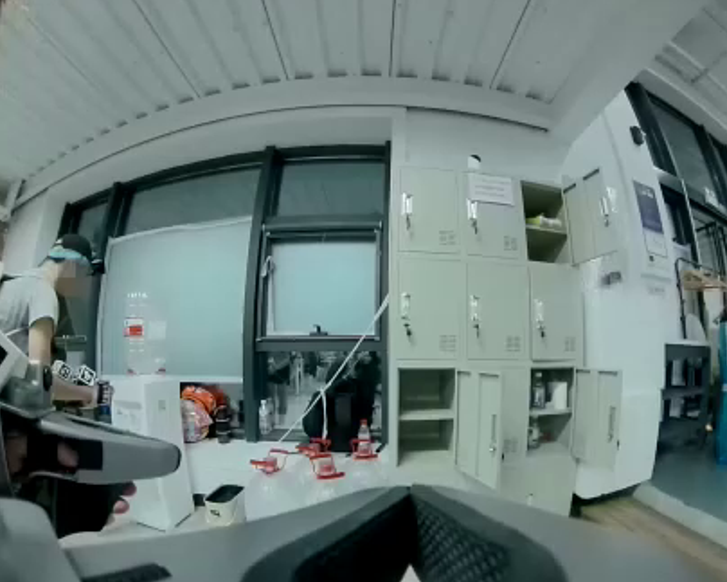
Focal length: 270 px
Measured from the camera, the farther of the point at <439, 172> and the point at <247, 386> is the point at <247, 386>.
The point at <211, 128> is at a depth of 1.97m.
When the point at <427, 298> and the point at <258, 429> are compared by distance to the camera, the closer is the point at <427, 298>.
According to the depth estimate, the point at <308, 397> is 1.83m from the camera.
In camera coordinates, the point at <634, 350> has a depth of 0.90m.
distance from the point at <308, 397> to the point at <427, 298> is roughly 1.22m
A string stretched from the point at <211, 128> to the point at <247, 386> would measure 1.96m.
